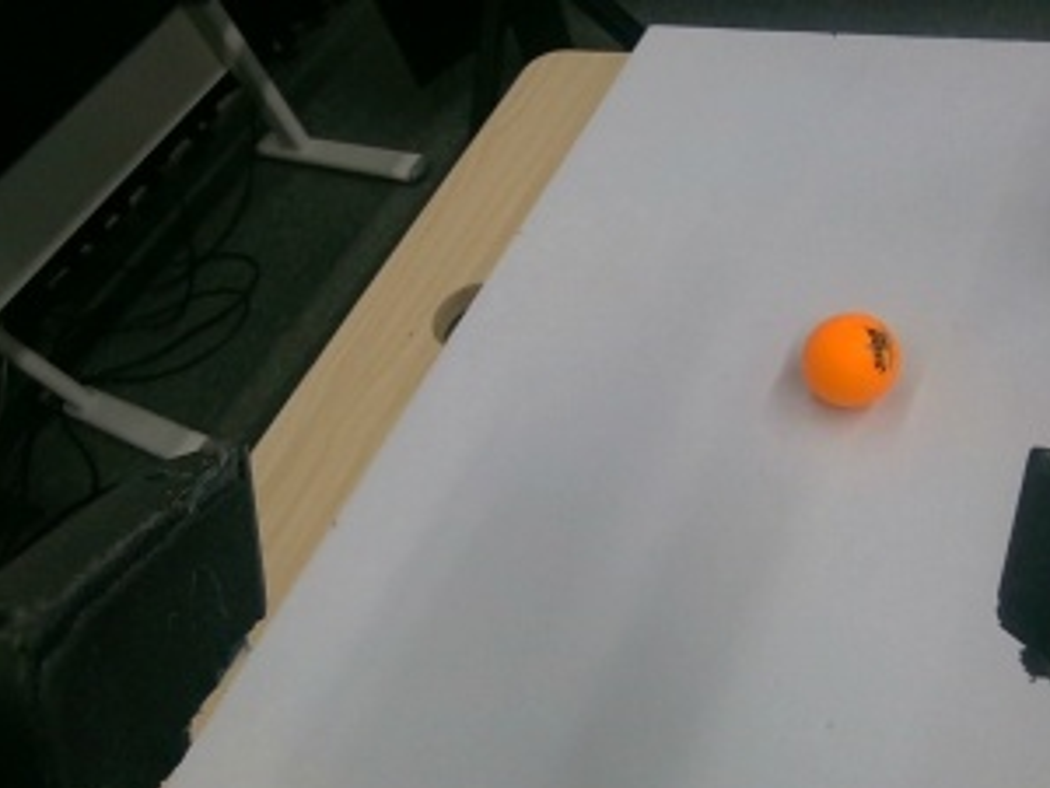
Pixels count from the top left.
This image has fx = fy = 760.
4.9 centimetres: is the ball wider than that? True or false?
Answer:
false
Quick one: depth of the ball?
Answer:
31.2 centimetres
